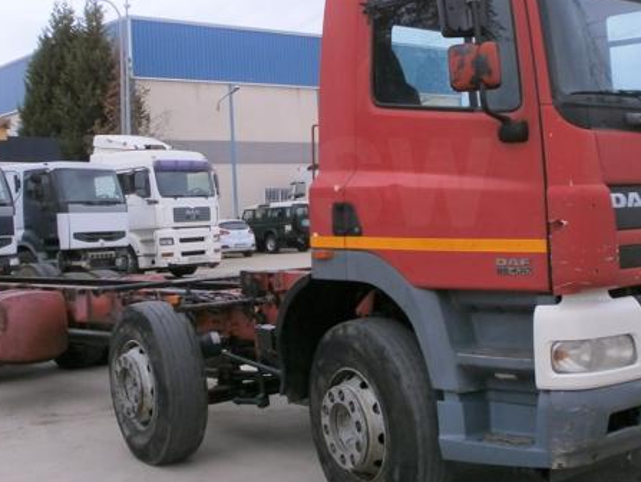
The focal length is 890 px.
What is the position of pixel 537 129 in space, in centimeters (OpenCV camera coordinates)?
(97, -50, 398)

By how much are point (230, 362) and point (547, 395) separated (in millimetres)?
3177

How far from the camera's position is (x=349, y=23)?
4.95m

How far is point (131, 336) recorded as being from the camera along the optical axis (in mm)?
6184

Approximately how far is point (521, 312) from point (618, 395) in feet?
1.80

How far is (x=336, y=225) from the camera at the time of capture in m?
4.97

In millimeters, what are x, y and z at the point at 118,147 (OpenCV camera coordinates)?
(-5611, -2607, 24697)

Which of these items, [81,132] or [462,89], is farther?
[81,132]

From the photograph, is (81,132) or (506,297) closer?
(506,297)

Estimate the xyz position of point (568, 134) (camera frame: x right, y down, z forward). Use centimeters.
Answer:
(109, -47, 390)

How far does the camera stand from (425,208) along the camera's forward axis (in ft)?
14.6

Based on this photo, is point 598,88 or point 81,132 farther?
point 81,132

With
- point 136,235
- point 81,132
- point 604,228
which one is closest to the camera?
point 604,228

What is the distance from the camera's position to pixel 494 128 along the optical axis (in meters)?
4.13

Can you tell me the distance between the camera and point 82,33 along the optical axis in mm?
39688

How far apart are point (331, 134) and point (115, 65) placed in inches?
1445

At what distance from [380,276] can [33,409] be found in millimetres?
4747

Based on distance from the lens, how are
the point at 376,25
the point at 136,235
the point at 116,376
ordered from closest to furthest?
the point at 376,25, the point at 116,376, the point at 136,235

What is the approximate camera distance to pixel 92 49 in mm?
39620

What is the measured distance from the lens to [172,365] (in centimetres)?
583

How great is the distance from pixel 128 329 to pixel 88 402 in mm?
2503

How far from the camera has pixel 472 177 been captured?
14.0ft

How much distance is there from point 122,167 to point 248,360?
17704mm
